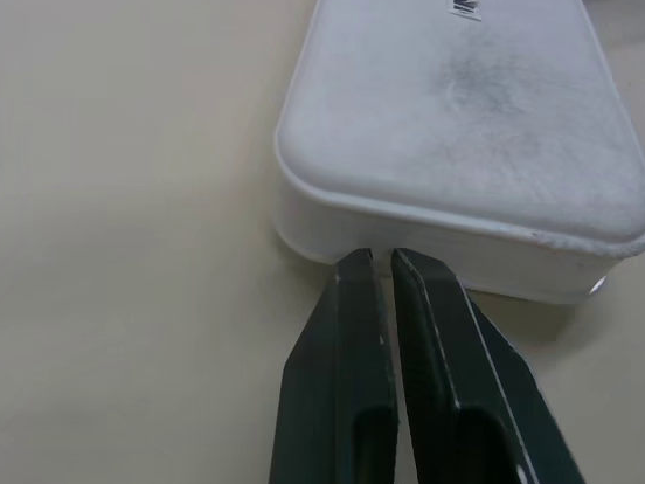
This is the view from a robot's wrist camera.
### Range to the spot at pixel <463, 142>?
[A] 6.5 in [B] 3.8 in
B

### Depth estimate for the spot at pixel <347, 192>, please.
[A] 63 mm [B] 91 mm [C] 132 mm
B

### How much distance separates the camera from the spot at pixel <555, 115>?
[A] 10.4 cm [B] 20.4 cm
A

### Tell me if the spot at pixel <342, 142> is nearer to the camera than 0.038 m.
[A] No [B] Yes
A

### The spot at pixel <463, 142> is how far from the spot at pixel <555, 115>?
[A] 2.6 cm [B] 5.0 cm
A

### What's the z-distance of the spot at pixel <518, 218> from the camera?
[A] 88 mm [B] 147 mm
A

